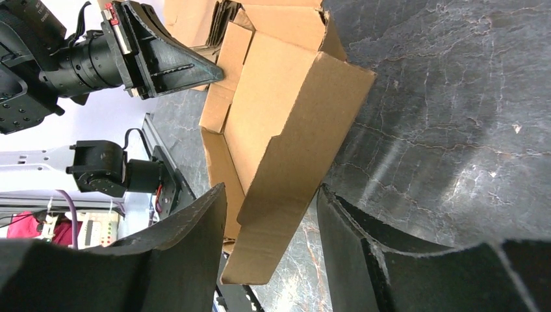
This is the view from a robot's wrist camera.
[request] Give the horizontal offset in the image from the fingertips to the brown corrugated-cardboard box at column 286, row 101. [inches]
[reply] right by 0.4 in
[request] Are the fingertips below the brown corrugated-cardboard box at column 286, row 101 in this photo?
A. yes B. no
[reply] A
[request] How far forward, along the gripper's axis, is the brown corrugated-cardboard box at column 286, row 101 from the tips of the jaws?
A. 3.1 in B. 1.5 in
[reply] A
